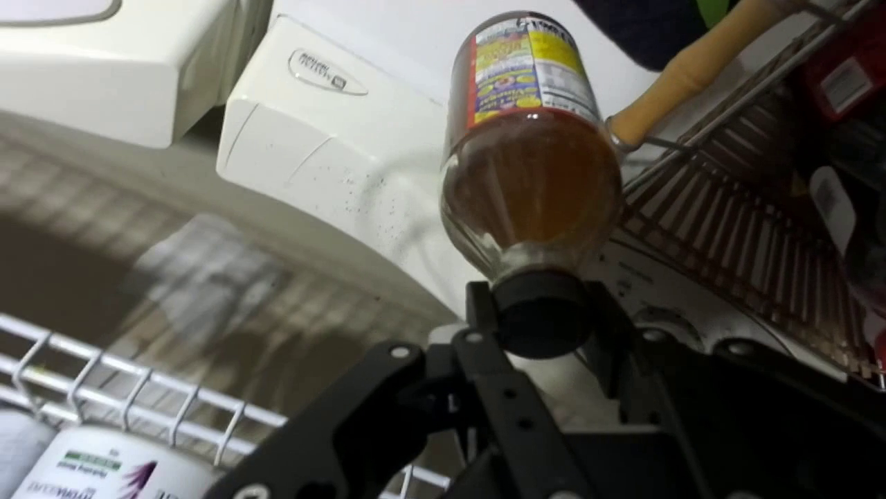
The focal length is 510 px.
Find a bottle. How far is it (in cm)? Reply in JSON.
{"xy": [530, 196], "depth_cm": 18.5}
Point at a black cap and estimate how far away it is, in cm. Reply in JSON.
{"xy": [540, 296], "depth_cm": 15.1}
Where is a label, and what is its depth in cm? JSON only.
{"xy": [527, 71], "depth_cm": 21.4}
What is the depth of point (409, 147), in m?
0.43
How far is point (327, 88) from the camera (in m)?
0.41
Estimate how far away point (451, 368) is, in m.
0.12
